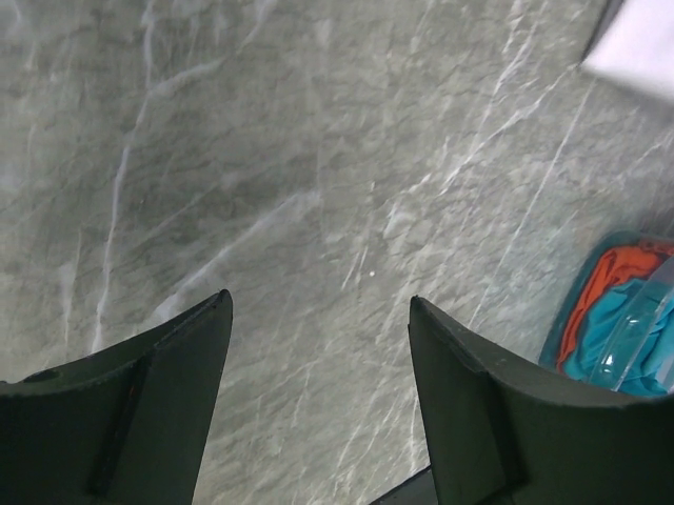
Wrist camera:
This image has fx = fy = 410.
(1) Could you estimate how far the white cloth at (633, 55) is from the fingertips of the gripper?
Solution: 31.8 cm
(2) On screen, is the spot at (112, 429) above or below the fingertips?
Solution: below
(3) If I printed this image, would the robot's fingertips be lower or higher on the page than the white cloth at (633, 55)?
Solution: lower
